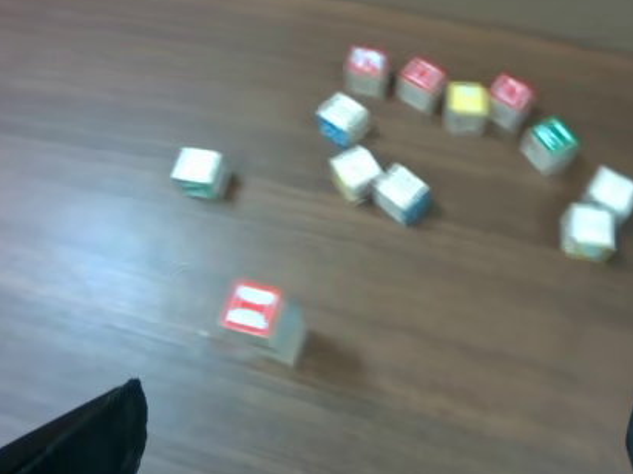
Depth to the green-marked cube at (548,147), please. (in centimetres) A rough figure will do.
42 cm

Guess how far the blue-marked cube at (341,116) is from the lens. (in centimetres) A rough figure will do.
43 cm

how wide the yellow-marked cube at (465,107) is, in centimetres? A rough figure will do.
4 cm

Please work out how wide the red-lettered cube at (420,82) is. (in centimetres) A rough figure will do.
4 cm

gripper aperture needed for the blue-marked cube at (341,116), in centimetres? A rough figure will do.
4 cm

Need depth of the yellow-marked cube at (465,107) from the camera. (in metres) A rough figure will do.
0.44 m

